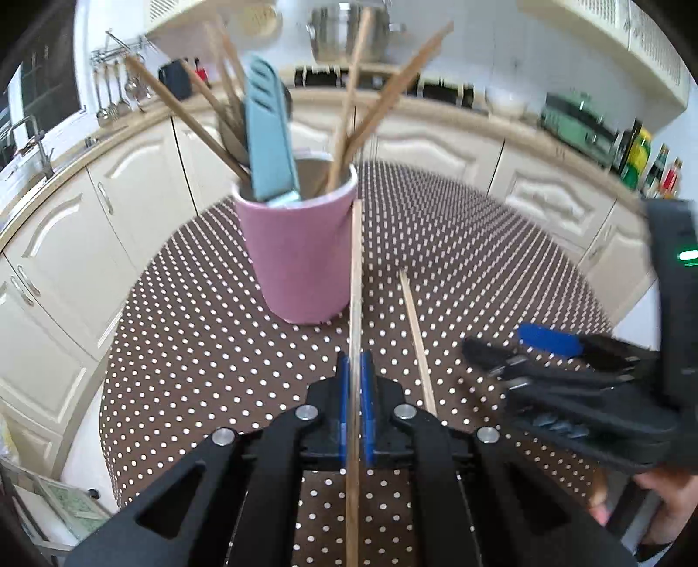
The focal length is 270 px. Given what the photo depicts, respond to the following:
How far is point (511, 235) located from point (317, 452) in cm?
36.9

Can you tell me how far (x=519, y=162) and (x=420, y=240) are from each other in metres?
0.490

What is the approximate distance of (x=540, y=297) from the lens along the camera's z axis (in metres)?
0.252

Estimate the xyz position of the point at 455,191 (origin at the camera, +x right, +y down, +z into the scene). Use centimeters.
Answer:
(16.6, -16.0, 38.6)

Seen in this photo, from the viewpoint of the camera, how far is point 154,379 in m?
0.176

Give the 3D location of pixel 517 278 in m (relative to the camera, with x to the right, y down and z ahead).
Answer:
(0.193, -0.016, 0.270)

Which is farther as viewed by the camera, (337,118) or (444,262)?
(337,118)

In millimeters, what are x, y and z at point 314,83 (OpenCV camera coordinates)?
(-122, -686, 686)

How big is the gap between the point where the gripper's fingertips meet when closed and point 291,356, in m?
0.086

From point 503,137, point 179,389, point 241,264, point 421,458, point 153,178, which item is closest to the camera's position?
point 421,458

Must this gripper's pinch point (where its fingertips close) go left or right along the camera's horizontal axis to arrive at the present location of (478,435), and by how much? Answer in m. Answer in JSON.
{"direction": "right", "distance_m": 0.038}

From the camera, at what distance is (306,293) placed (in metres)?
0.190

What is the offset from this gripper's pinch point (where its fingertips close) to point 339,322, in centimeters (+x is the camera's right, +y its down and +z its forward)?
(-0.9, -0.9, 9.2)

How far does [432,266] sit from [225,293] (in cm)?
21.0

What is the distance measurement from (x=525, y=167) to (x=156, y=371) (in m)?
0.803

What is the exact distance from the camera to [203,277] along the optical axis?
0.251 meters

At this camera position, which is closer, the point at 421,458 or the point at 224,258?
the point at 421,458

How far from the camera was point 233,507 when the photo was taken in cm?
4.7

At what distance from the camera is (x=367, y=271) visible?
263mm

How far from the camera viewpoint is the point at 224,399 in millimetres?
174

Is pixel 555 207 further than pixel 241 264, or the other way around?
pixel 555 207

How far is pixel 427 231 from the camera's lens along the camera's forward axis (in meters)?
0.311

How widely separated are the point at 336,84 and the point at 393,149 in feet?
0.972

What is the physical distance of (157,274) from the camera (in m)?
0.252

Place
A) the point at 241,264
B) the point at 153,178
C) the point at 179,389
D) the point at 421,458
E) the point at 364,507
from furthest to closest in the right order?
the point at 153,178 → the point at 241,264 → the point at 179,389 → the point at 364,507 → the point at 421,458

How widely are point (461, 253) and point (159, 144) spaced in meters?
1.158

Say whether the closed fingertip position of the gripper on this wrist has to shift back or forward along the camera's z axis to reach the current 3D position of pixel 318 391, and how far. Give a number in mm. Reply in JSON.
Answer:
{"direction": "back", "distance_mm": 37}
